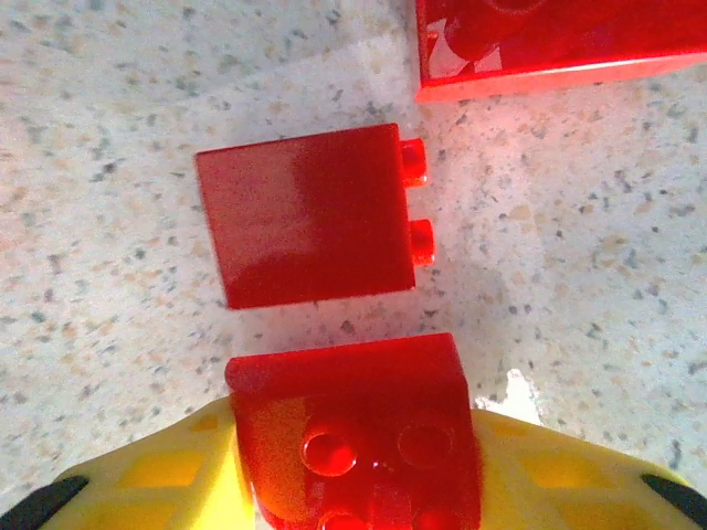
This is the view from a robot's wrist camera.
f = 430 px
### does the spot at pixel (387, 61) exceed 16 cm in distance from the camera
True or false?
False

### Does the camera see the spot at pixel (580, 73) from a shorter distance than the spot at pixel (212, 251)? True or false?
True

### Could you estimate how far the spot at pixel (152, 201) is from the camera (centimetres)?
10

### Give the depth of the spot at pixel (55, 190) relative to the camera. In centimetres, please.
10

